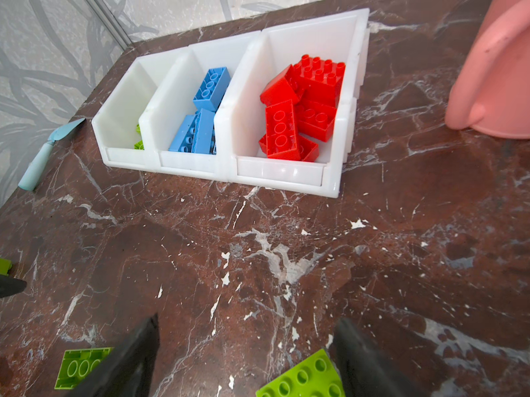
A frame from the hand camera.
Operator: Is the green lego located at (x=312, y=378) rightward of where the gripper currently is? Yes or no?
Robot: yes
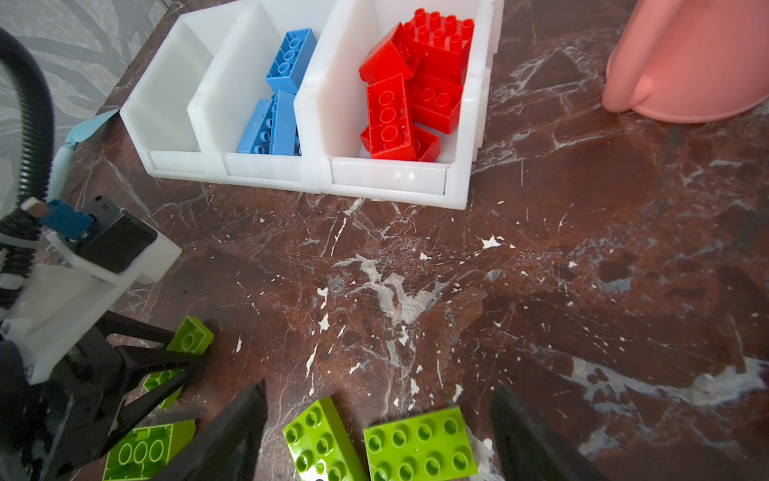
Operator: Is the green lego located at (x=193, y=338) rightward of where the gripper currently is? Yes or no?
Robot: no
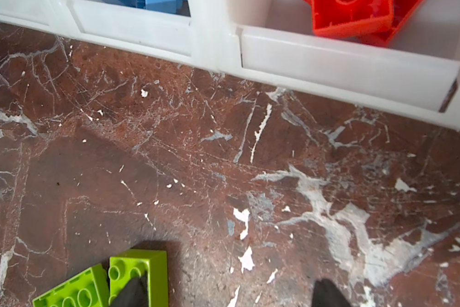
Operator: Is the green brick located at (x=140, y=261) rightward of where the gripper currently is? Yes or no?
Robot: no
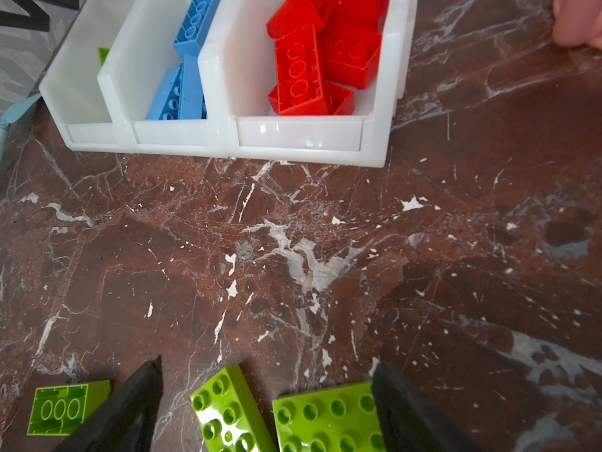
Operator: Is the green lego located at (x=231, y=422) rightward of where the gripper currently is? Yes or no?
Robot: no
